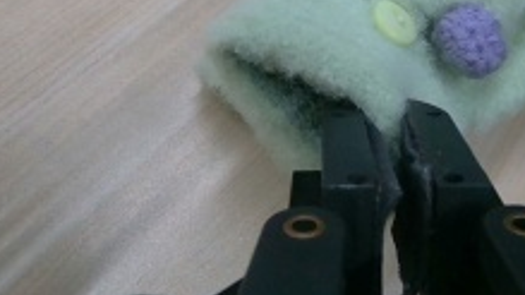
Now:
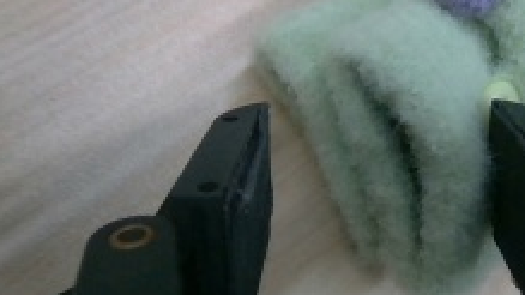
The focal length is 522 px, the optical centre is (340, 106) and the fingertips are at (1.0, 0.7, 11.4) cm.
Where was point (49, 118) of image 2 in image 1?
[46, 156]
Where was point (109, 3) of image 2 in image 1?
[83, 61]
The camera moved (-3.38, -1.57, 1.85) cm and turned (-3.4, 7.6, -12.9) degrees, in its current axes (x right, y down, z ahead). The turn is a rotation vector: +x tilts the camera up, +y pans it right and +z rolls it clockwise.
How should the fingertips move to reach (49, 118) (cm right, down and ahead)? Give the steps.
Same point in image 1: (46, 156)
Lens distortion: small
Corrected for the turn = (46, 156) rotated by (3.4, -7.6, 12.9) degrees = (-53, 47)
Parallax in x = -53 - 49 = -102 px
Pixels from centre = -53 - 340 = -393 px
Depth = (focal length * move right - pixels from centre * move ahead) / parallax = (522 * (-3.38) - (-393) * 1.85) / (-102) = (-1764.36 - (-727.05)) / (-102) = -1037.31 / (-102) = 10.2 cm
Right of the camera = (x - centre x) * depth / focal length = (49 - 340) * 10.2 / 522 = -5.7 cm
Down from the camera = (y - centre y) * depth / focal length = (118 - 106) * 10.2 / 522 = 0.2 cm
Offset = (right, down, depth) - fingertips = (-5.7, 0.2, 10.2) - (1.0, 0.7, 11.4) = (-6.7, -0.5, -1.2) cm
Between the fingers? no
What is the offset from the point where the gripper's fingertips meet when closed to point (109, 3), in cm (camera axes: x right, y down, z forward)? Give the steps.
Same point in image 1: (83, 61)
Lens distortion: small
Corrected for the turn = (83, 61) rotated by (3.4, -7.6, 12.9) degrees = (10, -45)
Parallax in x = 10 - 109 = -99 px
Pixels from centre = 10 - 340 = -330 px
Depth = (focal length * move right - pixels from centre * move ahead) / parallax = (522 * (-3.38) - (-330) * 1.85) / (-99) = (-1764.36 - (-610.5)) / (-99) = -1153.86 / (-99) = 11.7 cm
Right of the camera = (x - centre x) * depth / focal length = (109 - 340) * 11.7 / 522 = -5.2 cm
Down from the camera = (y - centre y) * depth / focal length = (3 - 106) * 11.7 / 522 = -2.3 cm
Offset = (right, down, depth) - fingertips = (-5.2, -2.3, 11.7) - (1.0, 0.7, 11.4) = (-6.2, -3.0, 0.3) cm
Between the fingers? no
